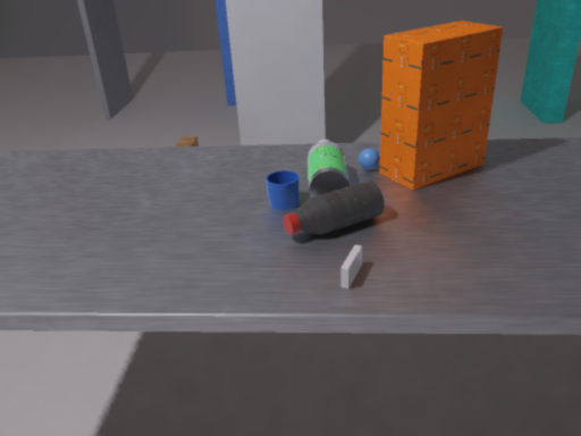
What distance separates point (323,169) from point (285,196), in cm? 7.7 cm.
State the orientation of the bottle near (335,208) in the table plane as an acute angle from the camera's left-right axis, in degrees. 28°.
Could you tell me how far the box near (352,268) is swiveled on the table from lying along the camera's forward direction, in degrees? 26°.
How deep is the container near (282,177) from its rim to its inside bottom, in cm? 4.5 cm.
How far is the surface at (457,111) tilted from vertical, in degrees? 0°.
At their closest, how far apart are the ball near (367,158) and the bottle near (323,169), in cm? 3.3 cm.
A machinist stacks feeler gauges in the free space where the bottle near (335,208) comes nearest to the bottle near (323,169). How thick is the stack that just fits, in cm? 1.2 cm.
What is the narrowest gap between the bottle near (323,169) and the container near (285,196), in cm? 1.5 cm.
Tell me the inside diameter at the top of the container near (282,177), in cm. 5.1 cm.
